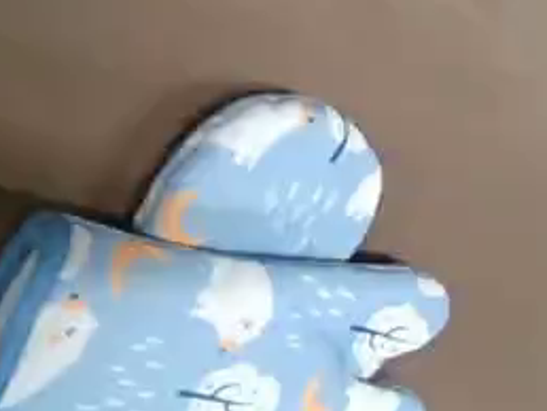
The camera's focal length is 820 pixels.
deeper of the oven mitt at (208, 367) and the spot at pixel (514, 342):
The spot at pixel (514, 342).
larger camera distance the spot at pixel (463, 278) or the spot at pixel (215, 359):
The spot at pixel (463, 278).
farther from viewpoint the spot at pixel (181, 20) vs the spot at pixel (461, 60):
The spot at pixel (461, 60).
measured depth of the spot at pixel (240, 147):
309 millimetres.
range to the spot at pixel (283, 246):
346 millimetres.
